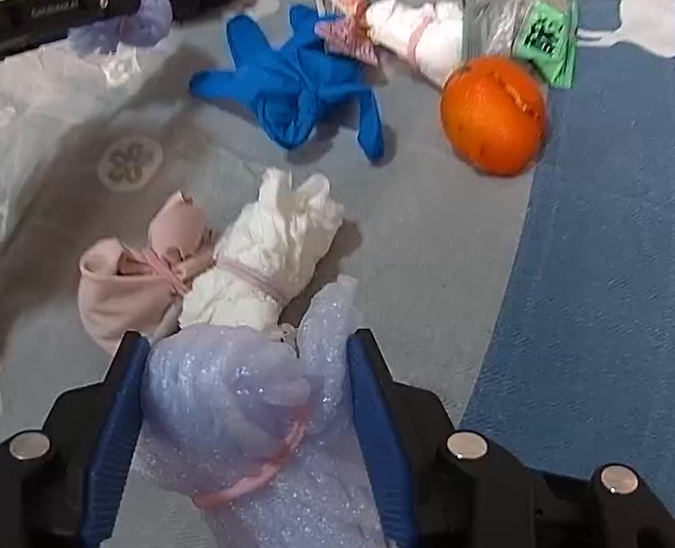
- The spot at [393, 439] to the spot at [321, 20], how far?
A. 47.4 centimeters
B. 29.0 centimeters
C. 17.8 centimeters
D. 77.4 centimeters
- B
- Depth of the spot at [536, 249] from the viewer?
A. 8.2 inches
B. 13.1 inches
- A
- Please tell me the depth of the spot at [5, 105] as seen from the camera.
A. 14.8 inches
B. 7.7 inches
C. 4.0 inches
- A
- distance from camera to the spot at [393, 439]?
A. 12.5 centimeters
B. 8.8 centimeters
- B
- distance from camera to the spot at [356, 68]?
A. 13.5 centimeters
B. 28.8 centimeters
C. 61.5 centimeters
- B
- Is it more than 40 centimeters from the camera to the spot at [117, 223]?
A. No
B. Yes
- A
